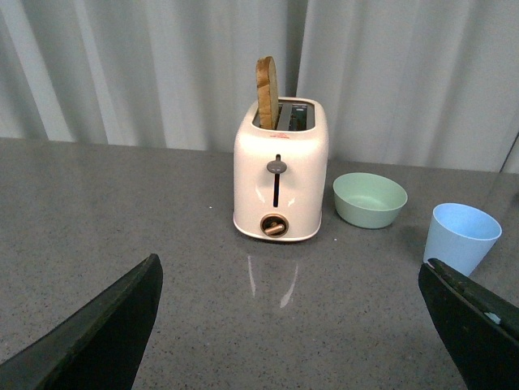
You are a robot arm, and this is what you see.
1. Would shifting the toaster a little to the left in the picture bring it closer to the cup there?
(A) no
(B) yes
A
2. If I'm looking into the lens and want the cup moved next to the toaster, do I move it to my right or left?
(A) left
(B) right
B
